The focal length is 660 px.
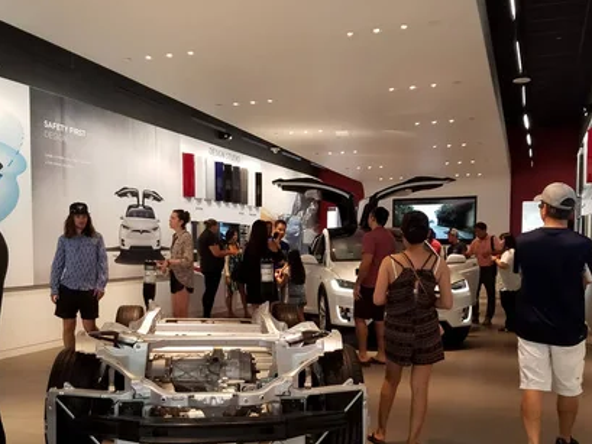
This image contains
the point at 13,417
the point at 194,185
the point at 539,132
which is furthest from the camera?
the point at 539,132

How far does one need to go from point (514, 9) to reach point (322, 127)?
489 cm

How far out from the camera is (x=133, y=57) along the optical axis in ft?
27.0

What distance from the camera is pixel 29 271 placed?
7.88m

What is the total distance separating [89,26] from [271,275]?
10.8 feet

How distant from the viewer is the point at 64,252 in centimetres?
583

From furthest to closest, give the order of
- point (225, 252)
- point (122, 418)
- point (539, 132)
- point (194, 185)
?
point (539, 132), point (194, 185), point (225, 252), point (122, 418)

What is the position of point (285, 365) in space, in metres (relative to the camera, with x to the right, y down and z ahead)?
(-0.05, 0.77, 3.52)

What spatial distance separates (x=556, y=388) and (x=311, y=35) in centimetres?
473

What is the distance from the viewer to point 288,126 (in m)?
12.6

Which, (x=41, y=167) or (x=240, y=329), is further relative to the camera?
(x=41, y=167)

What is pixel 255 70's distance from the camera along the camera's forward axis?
8.74 m

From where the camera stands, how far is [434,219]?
24.8m

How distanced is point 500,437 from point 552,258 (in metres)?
1.37

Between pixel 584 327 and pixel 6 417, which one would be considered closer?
pixel 584 327

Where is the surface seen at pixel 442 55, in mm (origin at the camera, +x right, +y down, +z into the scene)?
(1742, -1983, 8174)

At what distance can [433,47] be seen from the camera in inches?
308

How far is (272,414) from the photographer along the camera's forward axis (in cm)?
344

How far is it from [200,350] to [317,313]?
5164mm

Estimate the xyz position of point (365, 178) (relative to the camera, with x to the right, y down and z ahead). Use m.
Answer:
(2.40, -1.50, 23.39)

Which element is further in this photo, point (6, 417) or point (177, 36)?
point (177, 36)

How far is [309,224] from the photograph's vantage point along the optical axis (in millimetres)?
21025

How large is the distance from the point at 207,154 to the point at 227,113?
1.67 metres
